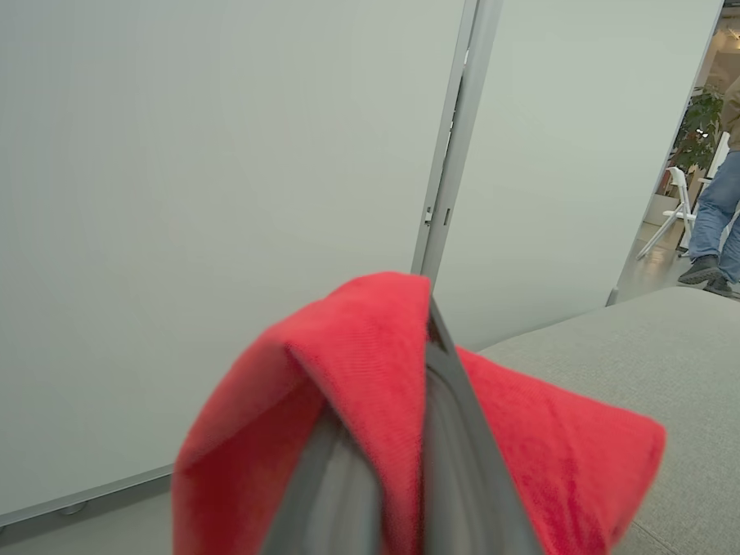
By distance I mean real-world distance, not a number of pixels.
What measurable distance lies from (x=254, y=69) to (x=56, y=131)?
22.3 cm

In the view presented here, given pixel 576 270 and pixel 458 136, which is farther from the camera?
pixel 576 270

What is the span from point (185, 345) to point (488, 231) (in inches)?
25.28

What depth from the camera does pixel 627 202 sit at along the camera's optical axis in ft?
3.931

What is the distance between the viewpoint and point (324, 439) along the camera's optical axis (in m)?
0.066

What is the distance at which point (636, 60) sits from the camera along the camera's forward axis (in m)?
0.926

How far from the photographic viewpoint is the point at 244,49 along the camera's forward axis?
47.2cm

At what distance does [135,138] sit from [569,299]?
121.6 cm

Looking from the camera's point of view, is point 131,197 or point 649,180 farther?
point 649,180

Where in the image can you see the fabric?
(560, 455)

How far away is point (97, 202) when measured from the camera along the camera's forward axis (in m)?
0.453

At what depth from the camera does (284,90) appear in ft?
1.694

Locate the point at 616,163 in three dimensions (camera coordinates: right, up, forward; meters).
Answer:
(0.694, 0.320, 1.069)

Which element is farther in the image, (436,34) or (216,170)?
(436,34)

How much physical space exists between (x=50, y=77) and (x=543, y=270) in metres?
1.066

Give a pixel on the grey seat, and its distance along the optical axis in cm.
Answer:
[724,381], 56.6 cm

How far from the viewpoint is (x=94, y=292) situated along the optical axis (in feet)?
1.602

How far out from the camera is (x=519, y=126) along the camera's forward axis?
2.623ft

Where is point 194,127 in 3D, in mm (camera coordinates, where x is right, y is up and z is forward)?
(-207, 179, 477)
